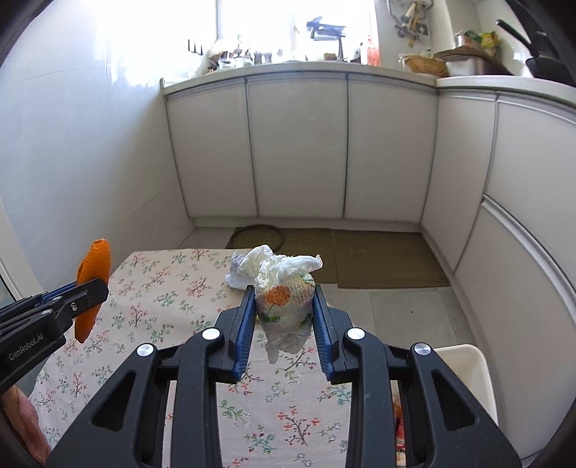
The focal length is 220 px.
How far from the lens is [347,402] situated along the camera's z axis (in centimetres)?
22.9

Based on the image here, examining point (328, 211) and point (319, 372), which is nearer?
point (319, 372)

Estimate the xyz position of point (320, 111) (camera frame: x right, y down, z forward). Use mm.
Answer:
(144, -493, 757)

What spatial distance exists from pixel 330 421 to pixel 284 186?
0.884m

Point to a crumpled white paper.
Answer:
(235, 271)

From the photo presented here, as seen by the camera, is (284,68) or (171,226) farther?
(171,226)

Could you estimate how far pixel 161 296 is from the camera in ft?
1.320

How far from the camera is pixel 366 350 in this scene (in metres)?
0.065

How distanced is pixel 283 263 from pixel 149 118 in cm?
97.6

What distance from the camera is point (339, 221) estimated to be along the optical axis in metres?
1.037

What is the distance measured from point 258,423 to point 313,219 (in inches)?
36.07

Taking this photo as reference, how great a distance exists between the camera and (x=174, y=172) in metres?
0.954

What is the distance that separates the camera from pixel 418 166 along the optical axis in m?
0.804

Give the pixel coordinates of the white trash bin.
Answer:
[464, 359]

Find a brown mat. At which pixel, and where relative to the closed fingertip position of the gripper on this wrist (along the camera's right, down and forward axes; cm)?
[385, 259], offset (42.8, 5.4, 74.0)

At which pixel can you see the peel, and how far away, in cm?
[94,266], 11.8 cm

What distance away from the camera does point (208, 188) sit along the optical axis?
1.012 metres

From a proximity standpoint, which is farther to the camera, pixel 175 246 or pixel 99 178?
pixel 175 246

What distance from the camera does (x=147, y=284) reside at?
434 millimetres

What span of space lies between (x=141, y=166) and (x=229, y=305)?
0.713 metres

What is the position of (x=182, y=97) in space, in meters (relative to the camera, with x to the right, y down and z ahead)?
(-0.451, -0.626, 0.770)
